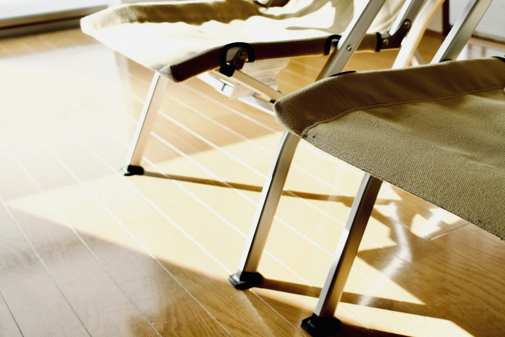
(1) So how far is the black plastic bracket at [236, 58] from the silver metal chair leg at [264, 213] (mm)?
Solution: About 229 mm, straight-line.
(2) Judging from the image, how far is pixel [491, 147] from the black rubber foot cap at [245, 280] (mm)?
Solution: About 435 mm, straight-line.
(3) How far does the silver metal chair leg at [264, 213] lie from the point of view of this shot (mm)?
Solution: It's about 1006 mm away.
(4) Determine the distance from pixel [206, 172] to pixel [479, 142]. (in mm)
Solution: Estimated: 681 mm.
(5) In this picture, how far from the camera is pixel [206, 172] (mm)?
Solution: Estimated at 1361 mm.
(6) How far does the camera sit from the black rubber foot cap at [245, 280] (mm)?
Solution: I'd estimate 1046 mm.
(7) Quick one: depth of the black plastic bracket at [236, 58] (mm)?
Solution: Roughly 1004 mm from the viewpoint.
